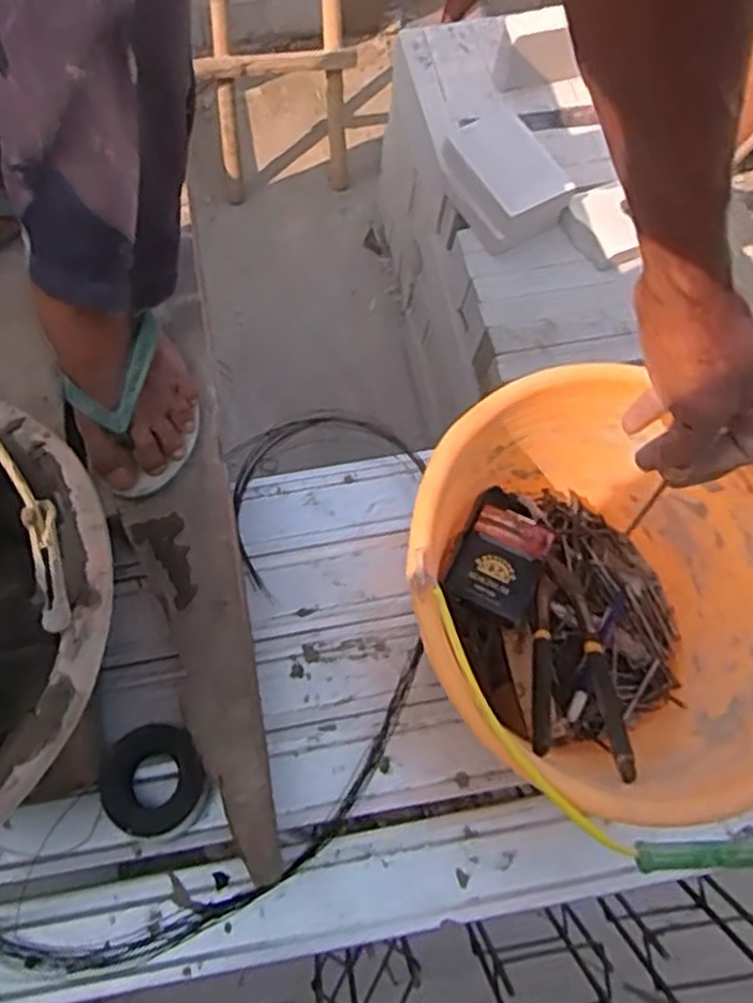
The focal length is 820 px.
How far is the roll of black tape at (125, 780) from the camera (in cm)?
67.4
